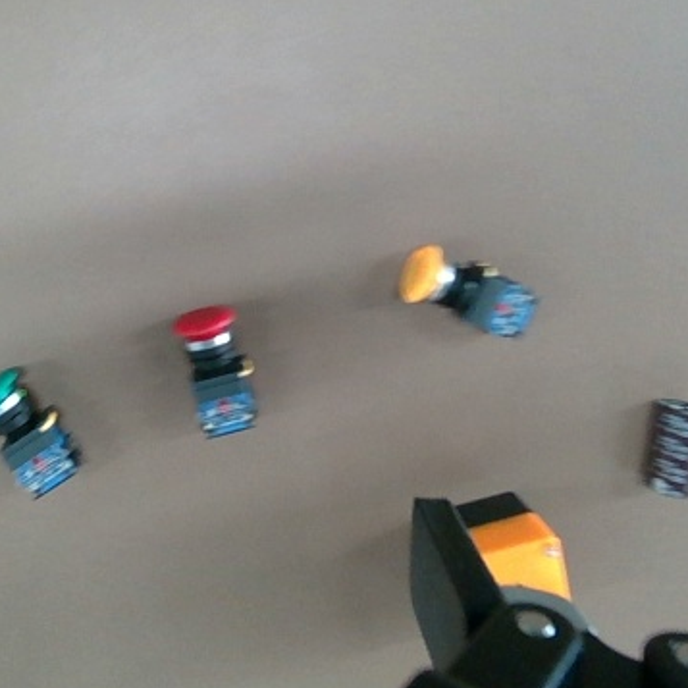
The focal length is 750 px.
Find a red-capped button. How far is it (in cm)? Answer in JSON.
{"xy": [216, 369], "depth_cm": 47.9}
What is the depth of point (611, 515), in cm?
53.8
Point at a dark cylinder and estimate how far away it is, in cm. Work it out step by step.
Pixel: (675, 449)
Edges: (667, 495), (680, 401)
Size in the image = sqrt((680 - 667)^2 + (495 - 401)^2) = 95 px
Actual size ≈ 6.6 cm
Depth = focal length * actual size / size in the image = 750 * 6.6 / 95 = 52.1 cm
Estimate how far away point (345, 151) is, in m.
0.485
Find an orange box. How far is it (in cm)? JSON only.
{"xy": [519, 548], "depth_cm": 47.0}
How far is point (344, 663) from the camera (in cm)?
54.2
